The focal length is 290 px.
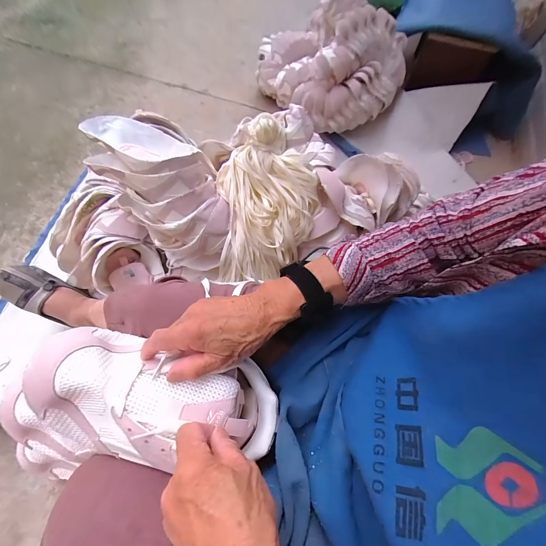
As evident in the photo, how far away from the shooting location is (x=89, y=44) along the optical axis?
135.5 centimetres

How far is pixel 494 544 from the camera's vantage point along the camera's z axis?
0.149 metres

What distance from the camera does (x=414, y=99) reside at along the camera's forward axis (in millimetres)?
1121

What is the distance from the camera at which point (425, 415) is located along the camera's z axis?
228 millimetres

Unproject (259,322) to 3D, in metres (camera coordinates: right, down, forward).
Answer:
(-0.013, 0.047, 0.279)

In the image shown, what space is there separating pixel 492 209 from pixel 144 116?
711 millimetres

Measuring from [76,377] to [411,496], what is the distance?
0.288 meters

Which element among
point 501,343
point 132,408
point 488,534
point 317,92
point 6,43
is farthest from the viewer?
point 6,43

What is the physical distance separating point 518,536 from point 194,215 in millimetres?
547

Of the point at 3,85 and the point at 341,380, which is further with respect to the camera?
the point at 3,85

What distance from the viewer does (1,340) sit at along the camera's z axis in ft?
2.182

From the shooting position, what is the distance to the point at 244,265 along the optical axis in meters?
0.590

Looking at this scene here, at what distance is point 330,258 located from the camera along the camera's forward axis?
0.983 feet

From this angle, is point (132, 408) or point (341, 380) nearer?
point (132, 408)

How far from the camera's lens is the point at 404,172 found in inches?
27.06

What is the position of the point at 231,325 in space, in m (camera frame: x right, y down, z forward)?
(-0.039, 0.050, 0.275)

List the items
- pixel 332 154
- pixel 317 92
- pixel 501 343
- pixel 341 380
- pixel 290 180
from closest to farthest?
pixel 501 343
pixel 341 380
pixel 290 180
pixel 332 154
pixel 317 92

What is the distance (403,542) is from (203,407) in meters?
0.180

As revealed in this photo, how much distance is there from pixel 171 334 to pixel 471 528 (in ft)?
0.821

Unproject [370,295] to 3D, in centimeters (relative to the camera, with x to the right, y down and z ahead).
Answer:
(10.3, 2.3, 30.5)

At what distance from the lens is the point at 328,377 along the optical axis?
0.331 meters

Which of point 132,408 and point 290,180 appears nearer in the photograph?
point 132,408

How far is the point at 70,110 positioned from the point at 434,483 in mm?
1519
